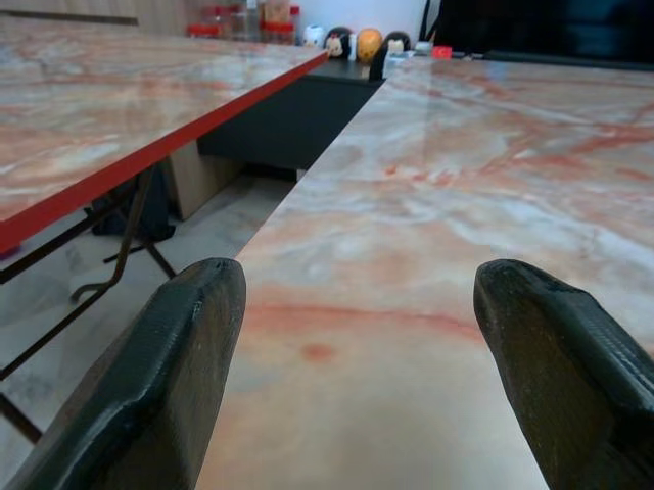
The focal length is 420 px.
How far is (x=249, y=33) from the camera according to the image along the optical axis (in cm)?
146.8

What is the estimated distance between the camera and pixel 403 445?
138mm

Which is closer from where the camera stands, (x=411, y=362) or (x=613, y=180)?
(x=411, y=362)

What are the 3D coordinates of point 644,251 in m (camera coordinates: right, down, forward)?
(0.183, 0.003, 0.234)

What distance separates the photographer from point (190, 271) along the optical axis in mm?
88

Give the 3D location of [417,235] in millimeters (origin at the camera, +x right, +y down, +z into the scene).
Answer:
(54, -6, 246)

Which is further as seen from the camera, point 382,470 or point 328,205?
point 328,205

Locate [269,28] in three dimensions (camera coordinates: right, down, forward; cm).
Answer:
(-20.4, -77.7, 146.0)

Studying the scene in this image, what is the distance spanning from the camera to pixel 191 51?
76.1 centimetres

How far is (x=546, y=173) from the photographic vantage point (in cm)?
32.5

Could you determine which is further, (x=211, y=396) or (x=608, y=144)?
(x=608, y=144)

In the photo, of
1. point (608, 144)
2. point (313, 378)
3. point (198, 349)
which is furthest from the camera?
point (608, 144)

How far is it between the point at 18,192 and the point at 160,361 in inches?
11.99

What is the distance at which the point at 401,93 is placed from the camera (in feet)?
1.780

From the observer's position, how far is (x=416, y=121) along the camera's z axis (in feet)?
1.438

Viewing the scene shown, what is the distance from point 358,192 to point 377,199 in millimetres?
17

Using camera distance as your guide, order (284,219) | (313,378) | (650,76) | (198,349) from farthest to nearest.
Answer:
(650,76)
(284,219)
(313,378)
(198,349)

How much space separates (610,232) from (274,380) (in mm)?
223

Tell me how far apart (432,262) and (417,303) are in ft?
0.117

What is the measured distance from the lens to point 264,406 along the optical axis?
15.0 centimetres

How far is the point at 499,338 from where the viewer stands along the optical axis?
91 millimetres

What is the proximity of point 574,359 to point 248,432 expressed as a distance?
113mm

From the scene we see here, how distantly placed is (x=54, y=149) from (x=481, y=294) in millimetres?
385
